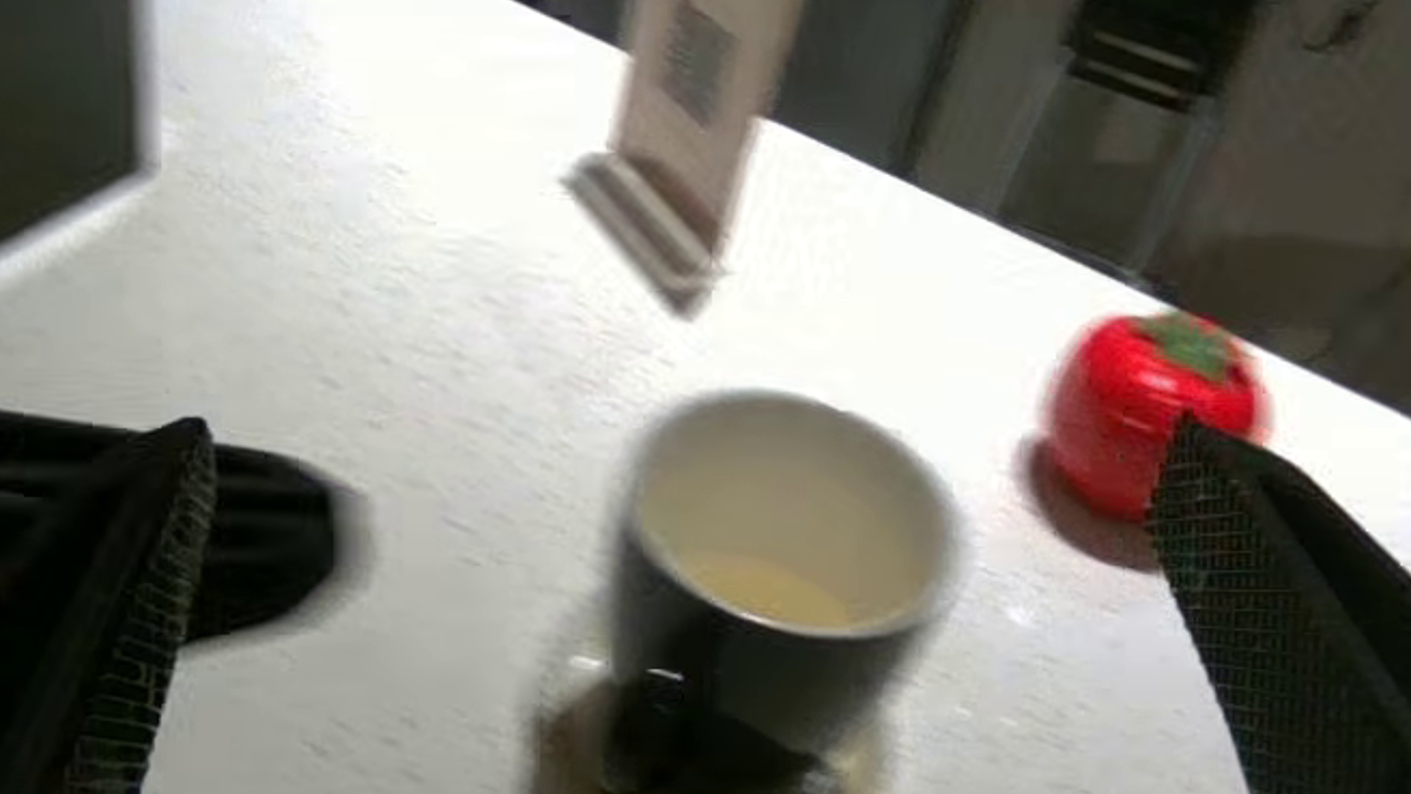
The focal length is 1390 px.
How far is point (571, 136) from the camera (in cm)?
67.4
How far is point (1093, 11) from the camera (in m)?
1.35
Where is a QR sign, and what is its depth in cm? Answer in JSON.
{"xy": [693, 54], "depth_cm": 57.9}
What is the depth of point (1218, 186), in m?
1.69
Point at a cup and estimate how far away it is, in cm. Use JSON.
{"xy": [790, 517], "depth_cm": 38.8}
